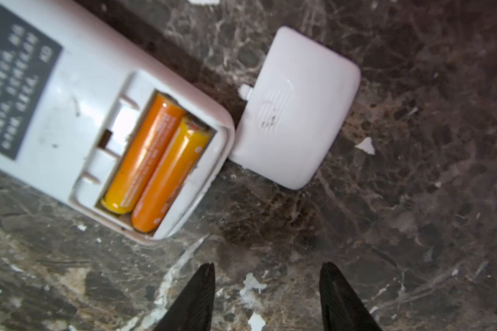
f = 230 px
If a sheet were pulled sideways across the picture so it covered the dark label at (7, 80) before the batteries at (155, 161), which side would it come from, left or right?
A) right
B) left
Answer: B) left
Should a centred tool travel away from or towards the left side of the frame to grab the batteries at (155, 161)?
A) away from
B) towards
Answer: B) towards
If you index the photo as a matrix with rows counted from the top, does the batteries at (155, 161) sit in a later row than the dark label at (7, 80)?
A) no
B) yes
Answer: B) yes
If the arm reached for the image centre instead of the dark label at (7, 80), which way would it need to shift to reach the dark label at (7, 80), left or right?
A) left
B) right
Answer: A) left
